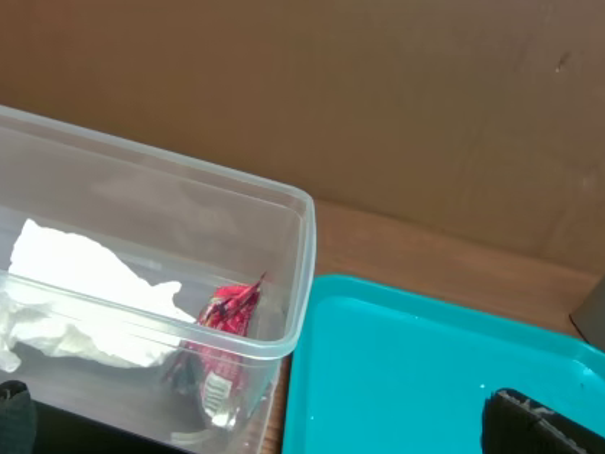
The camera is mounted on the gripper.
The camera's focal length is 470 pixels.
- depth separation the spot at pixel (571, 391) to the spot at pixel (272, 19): 132 mm.
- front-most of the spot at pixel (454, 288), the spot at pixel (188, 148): The spot at pixel (454, 288).
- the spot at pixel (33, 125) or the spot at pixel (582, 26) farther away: The spot at pixel (582, 26).
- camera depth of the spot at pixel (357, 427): 311 mm.
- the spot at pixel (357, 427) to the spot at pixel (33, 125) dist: 323 mm.
